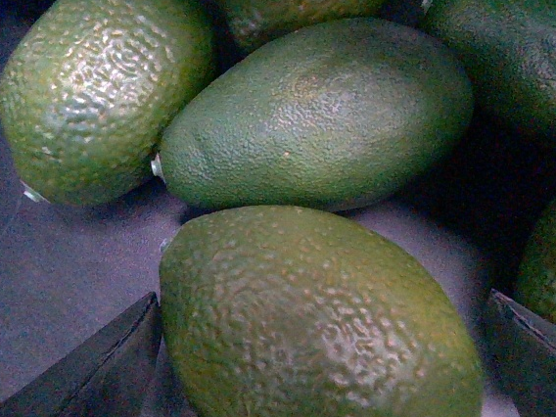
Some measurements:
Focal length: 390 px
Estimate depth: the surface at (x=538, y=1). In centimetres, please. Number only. 10.0
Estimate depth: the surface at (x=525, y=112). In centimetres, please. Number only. 10.5
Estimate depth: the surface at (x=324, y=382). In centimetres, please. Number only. 6.6
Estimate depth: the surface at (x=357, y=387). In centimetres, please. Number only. 6.6
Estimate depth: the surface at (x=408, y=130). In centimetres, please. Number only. 9.3
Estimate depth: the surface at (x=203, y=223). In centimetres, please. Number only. 9.2
